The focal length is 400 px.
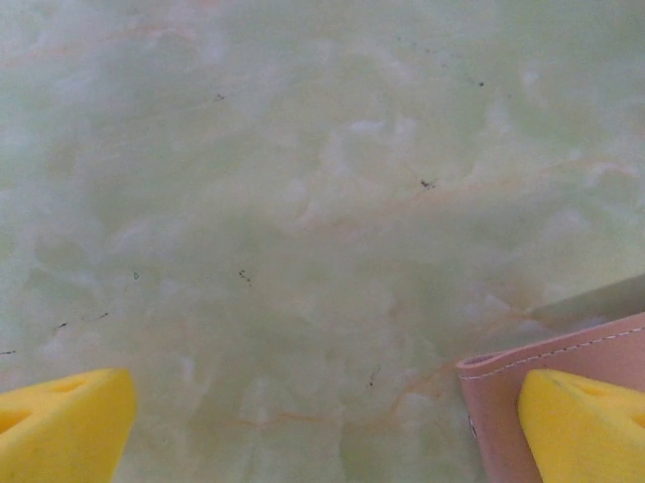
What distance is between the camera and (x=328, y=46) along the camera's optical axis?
106mm

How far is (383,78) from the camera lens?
105mm

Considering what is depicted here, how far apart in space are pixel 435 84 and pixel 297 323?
7.3cm

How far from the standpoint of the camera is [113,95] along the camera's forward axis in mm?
107

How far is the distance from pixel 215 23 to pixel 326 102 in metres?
0.04

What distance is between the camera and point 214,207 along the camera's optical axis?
10.5 cm

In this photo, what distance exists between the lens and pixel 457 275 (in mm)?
102

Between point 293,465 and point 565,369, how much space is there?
71 mm

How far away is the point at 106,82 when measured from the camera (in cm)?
10.7

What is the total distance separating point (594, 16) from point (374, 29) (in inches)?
2.29

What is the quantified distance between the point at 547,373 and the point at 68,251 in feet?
0.40

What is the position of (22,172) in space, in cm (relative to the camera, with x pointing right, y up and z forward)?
(-8.2, 1.9, 10.7)

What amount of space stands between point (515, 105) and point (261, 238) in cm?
7.6

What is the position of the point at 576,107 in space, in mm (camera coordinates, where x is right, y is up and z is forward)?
(67, 35, 103)

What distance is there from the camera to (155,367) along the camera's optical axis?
0.10 metres

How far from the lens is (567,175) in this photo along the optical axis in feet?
0.34

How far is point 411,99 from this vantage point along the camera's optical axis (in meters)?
0.10

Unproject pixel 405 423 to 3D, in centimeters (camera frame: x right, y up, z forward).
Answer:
(2.1, -4.7, 10.1)
